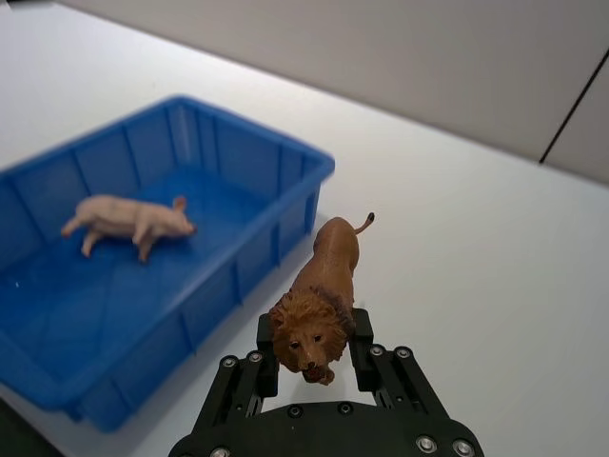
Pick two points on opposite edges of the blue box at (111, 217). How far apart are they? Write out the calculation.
Real size: about 18.0 cm
Opposite edges: (45, 153), (220, 323)
Size in pixels = sqrt((220 - 45)^2 + (323 - 153)^2) = 244 px
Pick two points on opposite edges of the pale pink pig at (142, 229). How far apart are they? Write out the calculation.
Real size: about 9.7 cm
Opposite edges: (63, 226), (195, 231)
Size in pixels = sqrt((195 - 63)^2 + (231 - 226)^2) = 132 px
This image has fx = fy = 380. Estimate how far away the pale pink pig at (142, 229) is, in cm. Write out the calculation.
Depth = focal length * real size / size in pixels = 380 * 9.7 / 132 = 27.9 cm
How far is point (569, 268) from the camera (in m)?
0.332
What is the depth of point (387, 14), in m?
0.461
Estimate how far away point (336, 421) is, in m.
0.106
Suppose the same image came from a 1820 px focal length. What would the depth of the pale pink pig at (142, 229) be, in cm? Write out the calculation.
Depth = focal length * real size / size in pixels = 1820 * 9.7 / 132 = 133.7 cm
